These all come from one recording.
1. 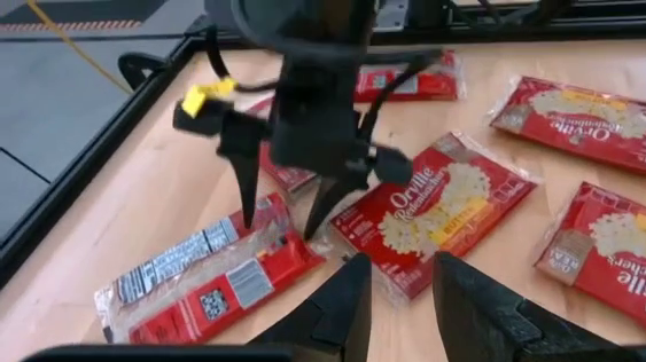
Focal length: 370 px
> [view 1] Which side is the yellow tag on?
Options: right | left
right
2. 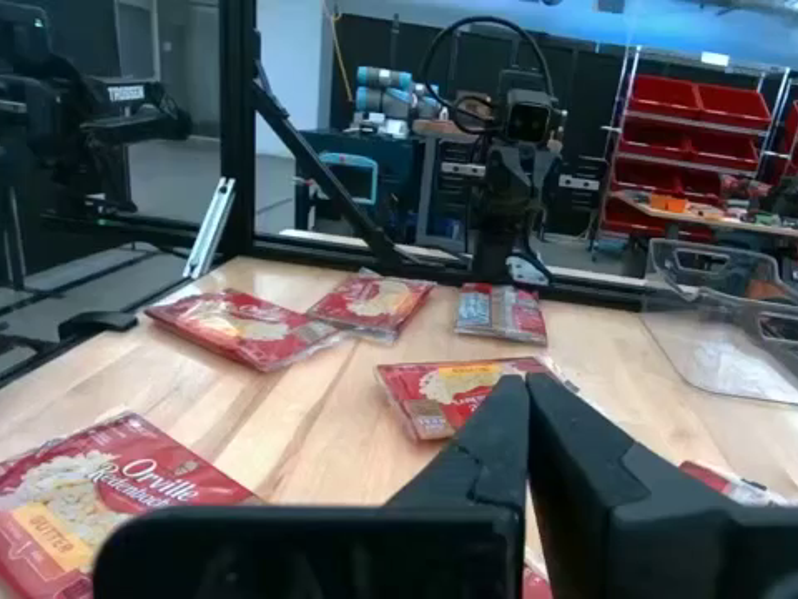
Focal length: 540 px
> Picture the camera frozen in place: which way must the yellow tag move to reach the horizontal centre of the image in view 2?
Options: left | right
right
